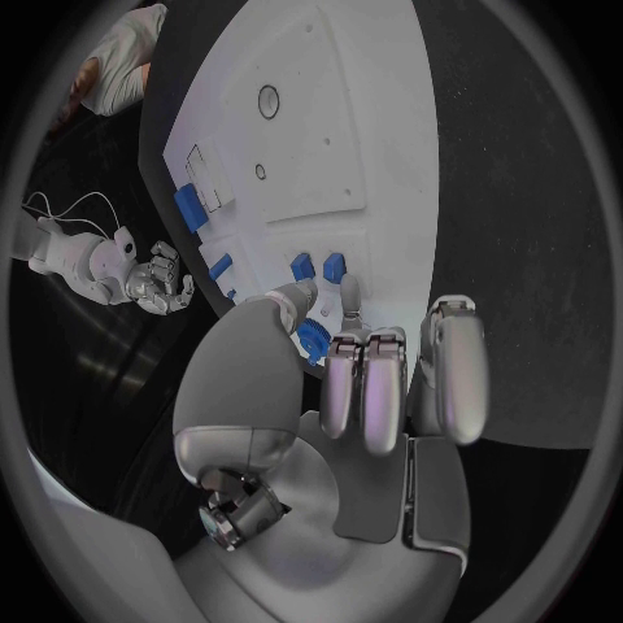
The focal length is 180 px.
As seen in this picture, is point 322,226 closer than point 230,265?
Yes

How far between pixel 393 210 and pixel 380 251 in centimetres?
2.9

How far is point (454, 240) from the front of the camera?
95 mm

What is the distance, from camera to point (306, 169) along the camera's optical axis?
0.367ft

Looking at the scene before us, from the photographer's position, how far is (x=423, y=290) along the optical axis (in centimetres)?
12.5

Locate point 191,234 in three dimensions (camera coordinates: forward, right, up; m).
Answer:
(0.323, -0.273, 0.139)

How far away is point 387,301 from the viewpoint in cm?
15.3

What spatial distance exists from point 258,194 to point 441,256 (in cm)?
16.2

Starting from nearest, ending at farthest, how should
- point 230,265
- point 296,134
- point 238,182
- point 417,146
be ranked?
point 417,146 < point 296,134 < point 238,182 < point 230,265

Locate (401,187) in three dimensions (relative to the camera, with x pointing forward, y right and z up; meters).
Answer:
(0.093, 0.056, 0.064)

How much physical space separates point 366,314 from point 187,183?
309 mm

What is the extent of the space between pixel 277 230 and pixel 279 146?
7.4cm

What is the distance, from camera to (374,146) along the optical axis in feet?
0.285

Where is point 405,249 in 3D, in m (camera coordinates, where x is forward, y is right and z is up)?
(0.116, 0.067, 0.037)

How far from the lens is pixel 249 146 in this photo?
0.122 metres

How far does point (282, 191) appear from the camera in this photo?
0.134 metres

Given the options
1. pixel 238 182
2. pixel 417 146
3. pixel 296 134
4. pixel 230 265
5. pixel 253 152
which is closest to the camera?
pixel 417 146

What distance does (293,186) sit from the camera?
4.95 inches

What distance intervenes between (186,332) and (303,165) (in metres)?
1.154

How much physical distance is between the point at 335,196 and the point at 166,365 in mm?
1199

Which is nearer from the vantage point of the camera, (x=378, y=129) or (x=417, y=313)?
(x=378, y=129)

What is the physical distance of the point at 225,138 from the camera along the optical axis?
0.133 metres

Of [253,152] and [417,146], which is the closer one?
[417,146]
